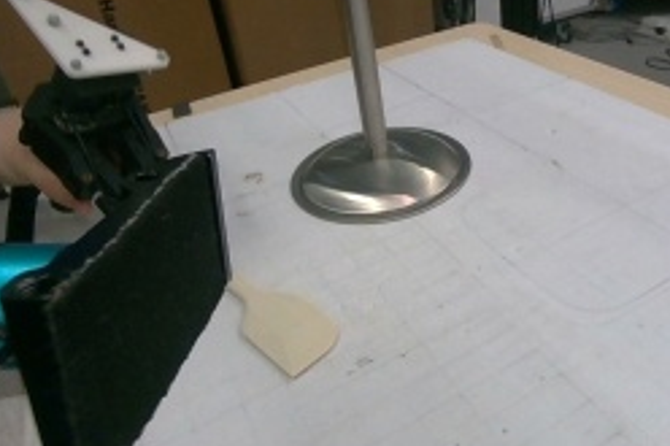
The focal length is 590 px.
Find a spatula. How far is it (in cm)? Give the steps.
Pixel: (285, 331)
Endpoints: (254, 344), (297, 295)
Size in the image = √((297 - 254)² + (344 - 295)²) = 65 px
Real size ≈ 3.9 cm
Depth = focal length × real size / size in the image = 590 × 3.9 / 65 = 35.4 cm
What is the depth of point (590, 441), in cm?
25.9
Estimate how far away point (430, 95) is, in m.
0.617
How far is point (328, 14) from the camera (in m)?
1.983
